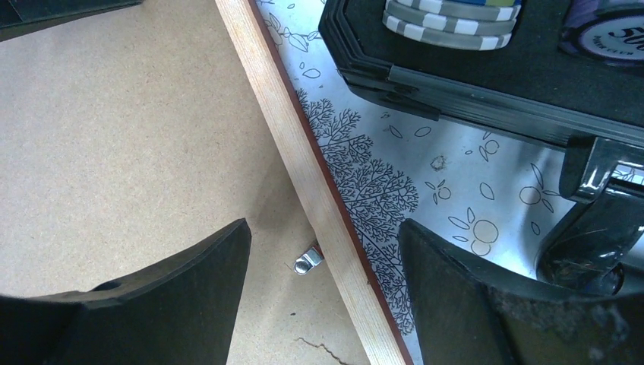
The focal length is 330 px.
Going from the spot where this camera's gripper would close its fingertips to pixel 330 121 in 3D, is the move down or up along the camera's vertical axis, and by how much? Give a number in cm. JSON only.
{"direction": "up", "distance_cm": 4.9}

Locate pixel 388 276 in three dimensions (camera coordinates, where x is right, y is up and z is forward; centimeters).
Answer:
(3.0, -4.2, 15.5)

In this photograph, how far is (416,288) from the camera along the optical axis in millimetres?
119

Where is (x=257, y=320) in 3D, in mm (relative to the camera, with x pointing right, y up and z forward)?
(-33, -66, 160)

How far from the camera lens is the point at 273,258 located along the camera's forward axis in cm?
15.7

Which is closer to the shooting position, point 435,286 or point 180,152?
point 435,286

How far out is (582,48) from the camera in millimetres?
102

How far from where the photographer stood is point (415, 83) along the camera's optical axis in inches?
3.91

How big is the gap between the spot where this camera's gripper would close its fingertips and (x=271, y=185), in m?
0.031

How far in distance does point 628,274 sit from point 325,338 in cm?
12.1

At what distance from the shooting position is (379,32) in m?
0.103

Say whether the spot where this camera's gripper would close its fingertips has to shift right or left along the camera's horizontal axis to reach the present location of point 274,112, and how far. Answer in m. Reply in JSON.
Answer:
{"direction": "left", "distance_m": 0.022}

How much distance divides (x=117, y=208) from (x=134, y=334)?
0.446 feet

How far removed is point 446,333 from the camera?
91 mm

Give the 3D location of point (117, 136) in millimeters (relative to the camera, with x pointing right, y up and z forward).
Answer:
(-109, 26, 171)

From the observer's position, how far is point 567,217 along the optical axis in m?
0.110

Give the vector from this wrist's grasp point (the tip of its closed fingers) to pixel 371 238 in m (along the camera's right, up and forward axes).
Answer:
(0.023, -0.006, 0.006)

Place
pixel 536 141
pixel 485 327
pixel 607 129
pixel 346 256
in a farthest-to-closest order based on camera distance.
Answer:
pixel 346 256 → pixel 536 141 → pixel 607 129 → pixel 485 327

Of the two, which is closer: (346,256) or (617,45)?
(617,45)

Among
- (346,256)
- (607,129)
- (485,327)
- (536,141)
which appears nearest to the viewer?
(485,327)

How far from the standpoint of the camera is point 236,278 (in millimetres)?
126

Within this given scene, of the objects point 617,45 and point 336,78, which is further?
point 336,78

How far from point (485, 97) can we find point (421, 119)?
0.179ft

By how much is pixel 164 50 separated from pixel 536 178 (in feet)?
0.609

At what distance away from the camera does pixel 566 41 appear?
0.101 m

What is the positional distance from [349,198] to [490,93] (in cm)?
7.9

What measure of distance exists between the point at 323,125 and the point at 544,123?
9.1 cm
